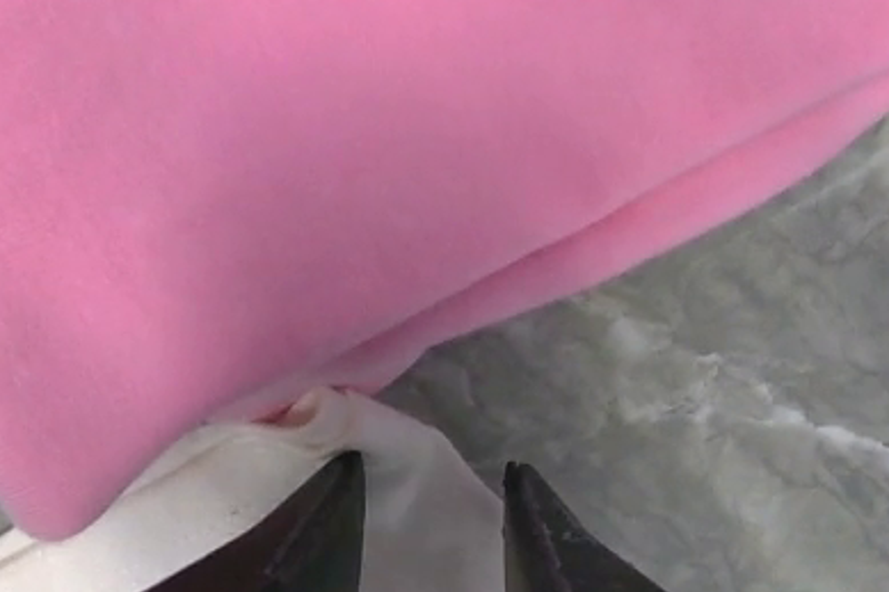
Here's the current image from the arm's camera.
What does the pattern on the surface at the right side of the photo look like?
It has a marbled pattern with pale, irregular veins.
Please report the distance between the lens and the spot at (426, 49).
about 10.8 centimeters
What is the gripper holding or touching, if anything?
The gripper's fingers are at a piece of white or cream fabric, but it isn't clear whether they are gripping it.
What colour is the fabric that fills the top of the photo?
The fabric at the top is pink.
